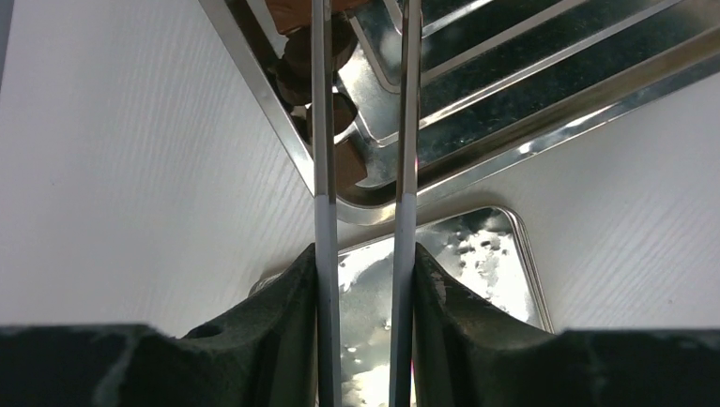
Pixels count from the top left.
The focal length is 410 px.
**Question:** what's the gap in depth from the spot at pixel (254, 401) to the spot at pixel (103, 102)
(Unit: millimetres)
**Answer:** 186 millimeters, approximately.

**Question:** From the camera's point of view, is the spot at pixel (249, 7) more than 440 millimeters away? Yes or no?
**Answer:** no

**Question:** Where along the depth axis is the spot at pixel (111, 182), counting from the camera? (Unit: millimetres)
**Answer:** Close to 261 millimeters.

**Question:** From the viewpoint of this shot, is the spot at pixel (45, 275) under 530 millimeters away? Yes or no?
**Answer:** yes

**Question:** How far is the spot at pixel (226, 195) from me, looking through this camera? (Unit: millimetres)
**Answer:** It's about 257 millimeters away.

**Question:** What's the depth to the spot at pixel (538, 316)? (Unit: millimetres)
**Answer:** About 266 millimeters.

